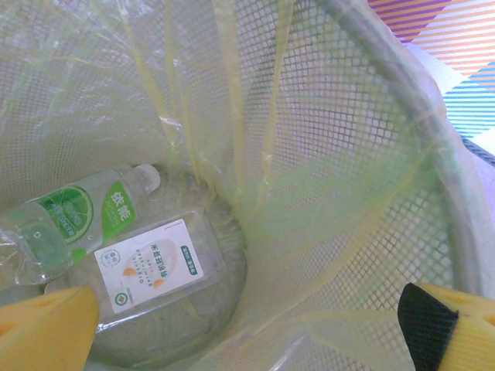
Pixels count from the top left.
To get to the white-labelled bottle seen at (151, 263) in this view, which way must the liner bag seen at (233, 93) slide, left or right?
(A) right
(B) left
B
The lime-labelled bottle seen at (70, 217) left of the hand?
(A) No
(B) Yes
B
Suppose the white-labelled bottle seen at (151, 263) doesn't move. Would the liner bag seen at (233, 93) have to travel farther from the camera or closer to the camera to reach it?
(A) farther
(B) closer
A
Would the fingertips move past the lime-labelled bottle seen at (70, 217) with the gripper advancing 30 centimeters?
(A) Yes
(B) No
A
